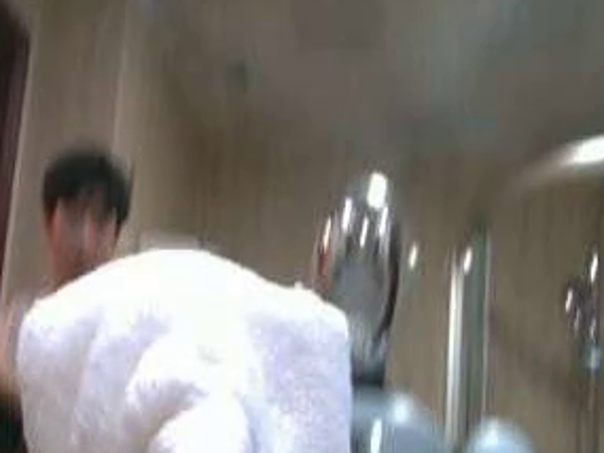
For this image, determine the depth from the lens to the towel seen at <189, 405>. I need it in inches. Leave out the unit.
7.8
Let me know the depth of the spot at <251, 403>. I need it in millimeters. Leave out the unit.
215
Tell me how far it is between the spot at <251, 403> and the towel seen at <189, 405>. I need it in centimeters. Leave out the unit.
2.3
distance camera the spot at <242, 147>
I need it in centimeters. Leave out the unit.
304.1
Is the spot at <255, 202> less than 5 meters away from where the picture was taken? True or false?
True
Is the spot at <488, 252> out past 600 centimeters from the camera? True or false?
False
